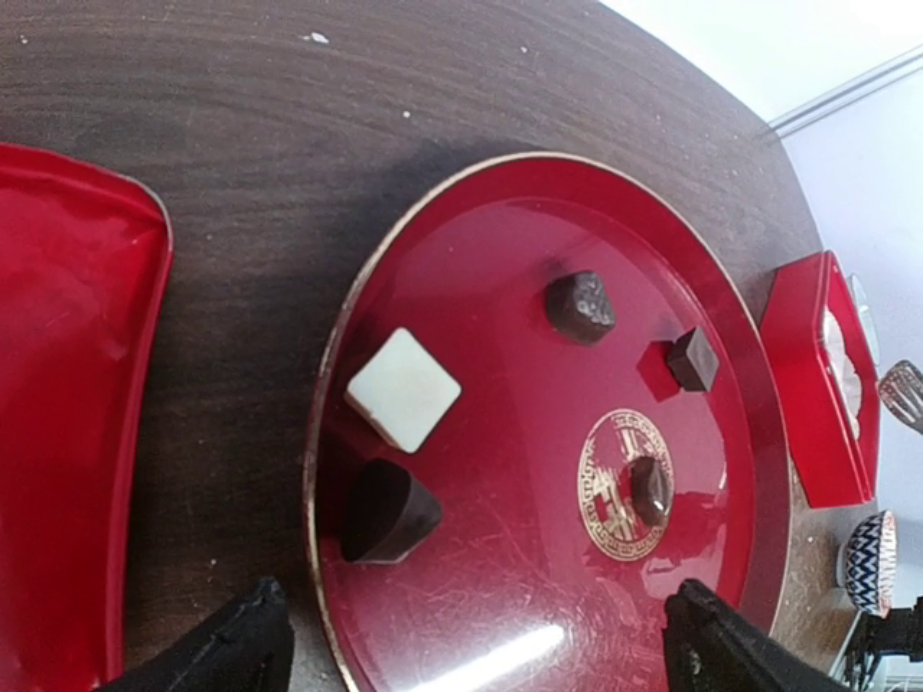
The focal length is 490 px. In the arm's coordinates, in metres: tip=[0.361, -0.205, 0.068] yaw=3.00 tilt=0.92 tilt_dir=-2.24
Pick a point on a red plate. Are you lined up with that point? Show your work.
Red plate: at (530, 591)
Spot straight below the gripper: (377, 581)
Gap right in the picture ≈ 0.062 m
Gap up in the picture ≈ -0.007 m
Picture right, in the arm's axes = (cos(yaw), sin(yaw)) = (cos(3.00), sin(3.00)) = (-0.990, 0.141)
Picture up, in the arm's axes = (-sin(yaw), cos(yaw)) = (-0.141, -0.990)
Move = gap right × picture right + gap up × picture up = 0.062 × (-0.990, 0.141) + (-0.007) × (-0.141, -0.990) = (-0.060, 0.016) m
New position = tip + move = (0.361, -0.205) + (-0.060, 0.016) = (0.301, -0.189) m
Distance to move = √((-0.060)² + 0.016²) = 0.062 m
Lined up (within 0.02 m)? 0.062 ≥ 0.02, so no
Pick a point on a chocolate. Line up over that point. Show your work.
Chocolate: at (579, 309)
Spot straight below the gripper: (377, 581)
Gap right in the picture ≈ 0.073 m
Gap up in the picture ≈ 0.103 m
Picture right, in the arm's axes = (cos(yaw), sin(yaw)) = (cos(3.00), sin(3.00)) = (-0.990, 0.141)
Picture up, in the arm's axes = (-sin(yaw), cos(yaw)) = (-0.141, -0.990)
Move = gap right × picture right + gap up × picture up = 0.073 × (-0.990, 0.141) + 0.103 × (-0.141, -0.990) = (-0.087, -0.092) m
New position = tip + move = (0.361, -0.205) + (-0.087, -0.092) = (0.274, -0.297) m
Distance to move = √((-0.087)² + (-0.092)²) = 0.127 m
Already lined up (within 0.02 m)? 0.127 ≥ 0.02, so no
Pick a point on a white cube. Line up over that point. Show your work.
White cube: at (401, 392)
Spot straight below the gripper: (377, 581)
Gap right in the picture ≈ -0.003 m
Gap up in the picture ≈ 0.056 m
Picture right, in the arm's axes = (cos(yaw), sin(yaw)) = (cos(3.00), sin(3.00)) = (-0.990, 0.141)
Picture up, in the arm's axes = (-sin(yaw), cos(yaw)) = (-0.141, -0.990)
Move = gap right × picture right + gap up × picture up = -0.003 × (-0.990, 0.141) + 0.056 × (-0.141, -0.990) = (-0.005, -0.056) m
New position = tip + move = (0.361, -0.205) + (-0.005, -0.056) = (0.356, -0.261) m
Distance to move = √((-0.005)² + (-0.056)²) = 0.056 m
Already lined up (within 0.02 m)? 0.056 ≥ 0.02, so no
